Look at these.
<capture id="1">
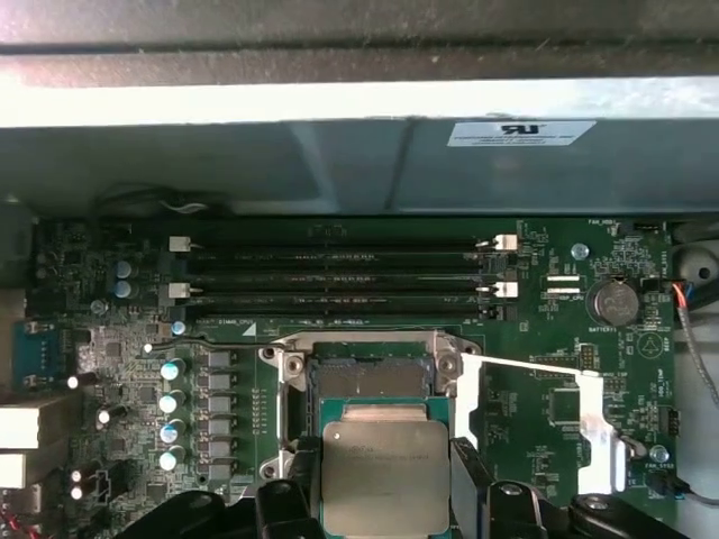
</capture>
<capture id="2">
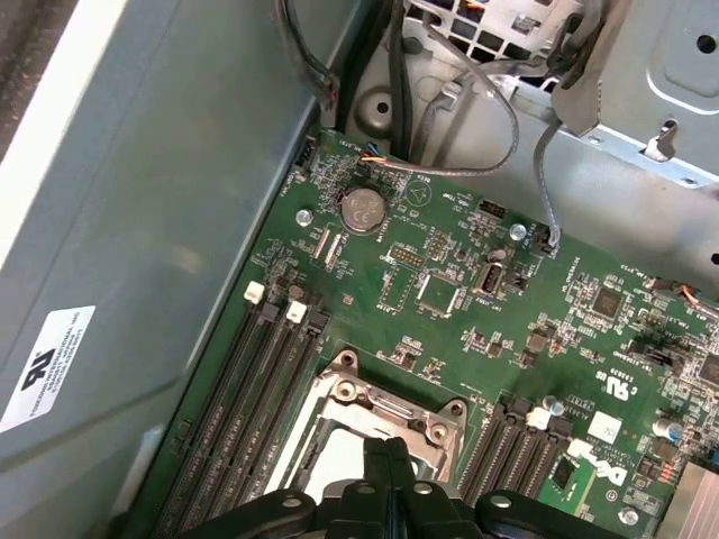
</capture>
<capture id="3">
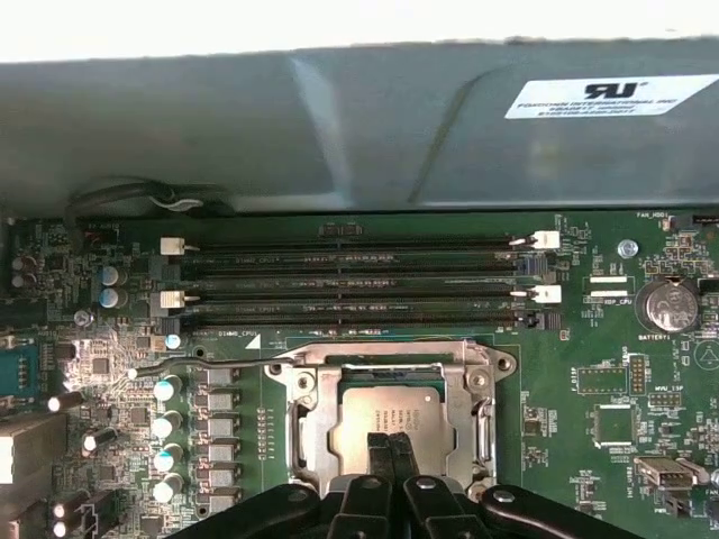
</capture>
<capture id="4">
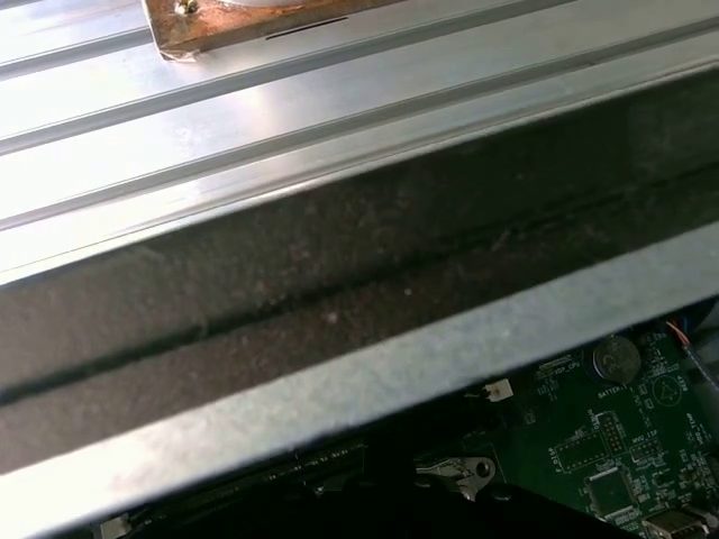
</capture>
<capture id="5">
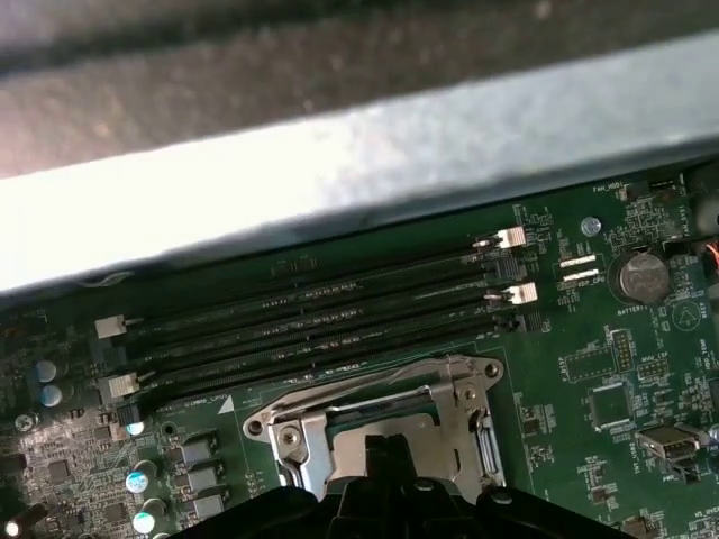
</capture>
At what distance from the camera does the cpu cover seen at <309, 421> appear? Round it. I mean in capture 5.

6 inches.

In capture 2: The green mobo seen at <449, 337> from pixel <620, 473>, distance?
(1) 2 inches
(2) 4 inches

2

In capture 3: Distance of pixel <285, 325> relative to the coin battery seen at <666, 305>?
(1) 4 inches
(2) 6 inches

2

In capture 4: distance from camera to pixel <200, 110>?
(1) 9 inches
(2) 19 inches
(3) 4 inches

1

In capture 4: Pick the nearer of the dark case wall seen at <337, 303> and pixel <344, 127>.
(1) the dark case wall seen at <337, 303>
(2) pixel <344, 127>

1

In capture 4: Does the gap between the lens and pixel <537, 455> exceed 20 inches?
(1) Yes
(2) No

2

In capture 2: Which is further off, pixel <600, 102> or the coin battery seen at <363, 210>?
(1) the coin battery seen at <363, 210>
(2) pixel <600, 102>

1

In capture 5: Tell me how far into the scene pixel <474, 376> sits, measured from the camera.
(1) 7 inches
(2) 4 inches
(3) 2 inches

1

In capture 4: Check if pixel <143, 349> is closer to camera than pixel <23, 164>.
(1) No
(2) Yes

2

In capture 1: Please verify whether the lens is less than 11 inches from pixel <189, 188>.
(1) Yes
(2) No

1

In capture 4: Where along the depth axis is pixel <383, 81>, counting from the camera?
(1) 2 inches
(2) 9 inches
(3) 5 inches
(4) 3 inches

2

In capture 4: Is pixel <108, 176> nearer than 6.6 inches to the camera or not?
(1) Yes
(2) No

2

